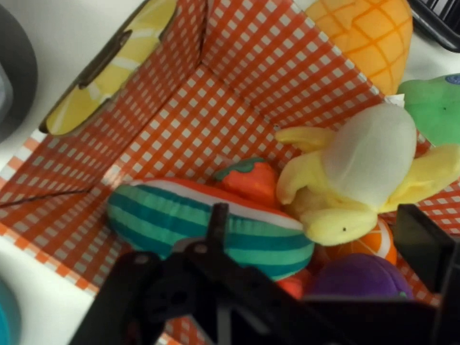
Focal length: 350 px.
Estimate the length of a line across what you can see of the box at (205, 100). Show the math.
Real span ≈ 18.2 cm
Edges: (3, 236), (315, 27)
Span in pixels = √((315 − 3)² + (236 − 27)²) = 376 px
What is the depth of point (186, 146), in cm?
25.9
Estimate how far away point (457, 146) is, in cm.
19.2
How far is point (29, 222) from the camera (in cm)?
16.8
